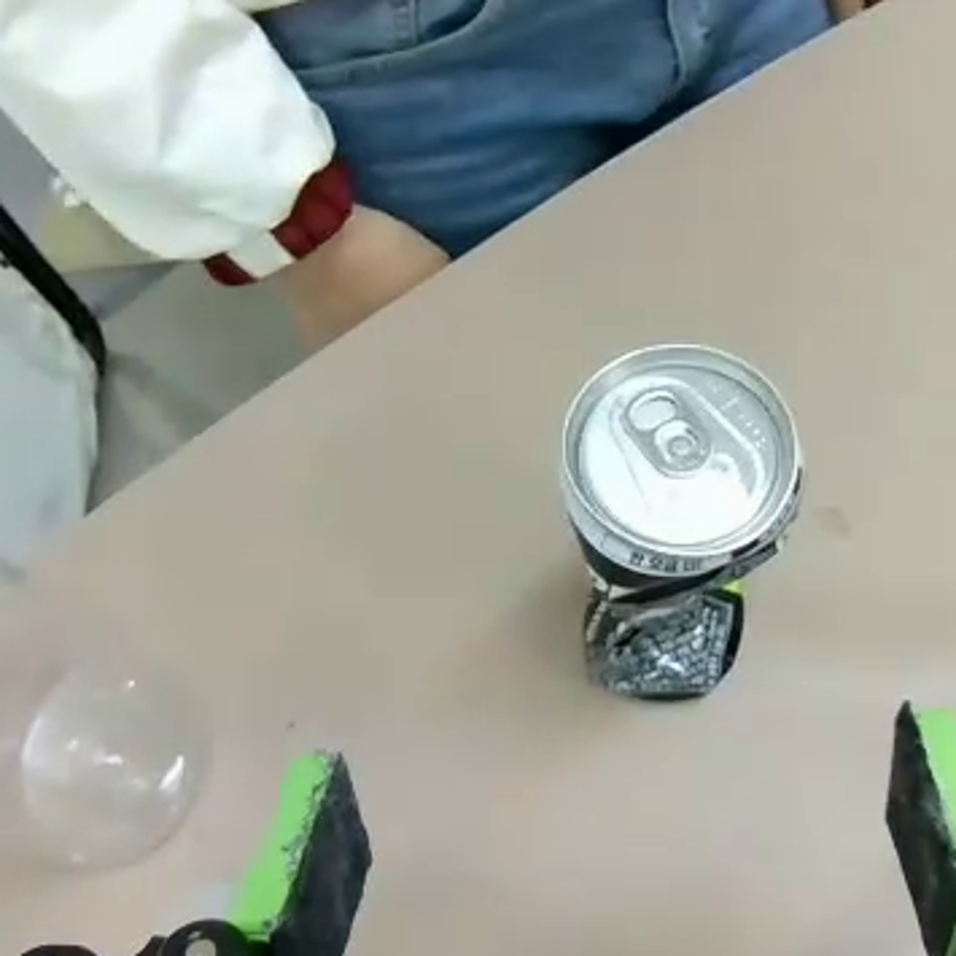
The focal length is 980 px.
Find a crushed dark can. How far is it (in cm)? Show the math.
Pixel: (682, 467)
Endpoints: (574, 522), (790, 522)
Apparent size = 790 − 574 = 216 px
Real size ≈ 4.9 cm
Depth = focal length × real size ÷ apparent size = 980 × 4.9 ÷ 216 = 22.2 cm
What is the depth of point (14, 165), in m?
1.798
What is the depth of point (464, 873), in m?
0.305
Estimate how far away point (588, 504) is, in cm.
21.5
